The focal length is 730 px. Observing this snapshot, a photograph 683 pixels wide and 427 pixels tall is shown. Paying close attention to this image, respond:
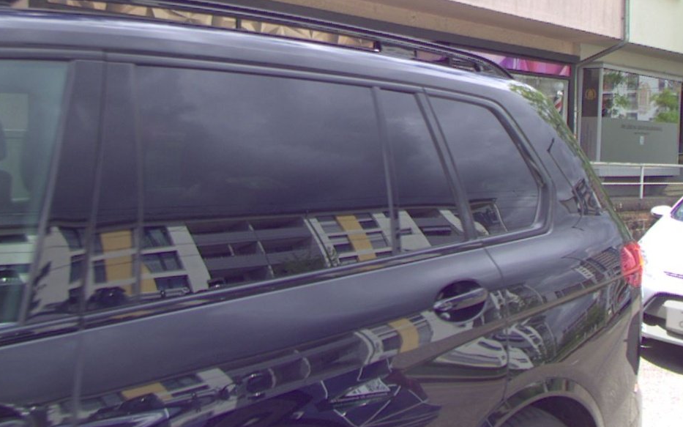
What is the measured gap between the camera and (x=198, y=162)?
1.61 metres

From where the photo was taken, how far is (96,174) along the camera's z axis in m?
1.40

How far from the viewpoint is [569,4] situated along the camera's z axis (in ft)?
41.8

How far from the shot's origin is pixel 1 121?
6.96 feet

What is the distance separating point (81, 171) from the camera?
4.49ft

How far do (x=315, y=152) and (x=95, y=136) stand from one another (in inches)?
22.3

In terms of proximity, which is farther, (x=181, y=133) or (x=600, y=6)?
(x=600, y=6)

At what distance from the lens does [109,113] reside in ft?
4.90

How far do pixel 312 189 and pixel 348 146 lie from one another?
1.14 ft

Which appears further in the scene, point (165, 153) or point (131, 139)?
point (131, 139)

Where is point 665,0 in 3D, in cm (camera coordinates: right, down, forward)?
(673, -430, 1510)

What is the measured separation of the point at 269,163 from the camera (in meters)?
1.69

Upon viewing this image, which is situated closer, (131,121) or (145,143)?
(145,143)

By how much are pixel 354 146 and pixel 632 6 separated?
46.2ft

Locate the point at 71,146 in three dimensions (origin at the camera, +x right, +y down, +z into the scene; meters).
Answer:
(-0.53, -0.13, 1.39)

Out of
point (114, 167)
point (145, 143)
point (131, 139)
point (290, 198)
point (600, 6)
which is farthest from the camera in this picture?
point (600, 6)

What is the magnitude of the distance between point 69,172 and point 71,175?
0.01 meters

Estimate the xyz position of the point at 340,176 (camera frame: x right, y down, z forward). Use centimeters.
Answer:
(-1, -11, 218)

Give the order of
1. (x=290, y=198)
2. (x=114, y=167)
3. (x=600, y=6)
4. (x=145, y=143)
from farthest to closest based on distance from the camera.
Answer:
(x=600, y=6) > (x=290, y=198) > (x=145, y=143) > (x=114, y=167)

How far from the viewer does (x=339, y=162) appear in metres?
2.00

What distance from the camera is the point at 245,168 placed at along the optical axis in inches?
64.7

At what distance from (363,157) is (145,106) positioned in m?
0.66

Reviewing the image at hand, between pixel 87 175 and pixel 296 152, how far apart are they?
534 mm
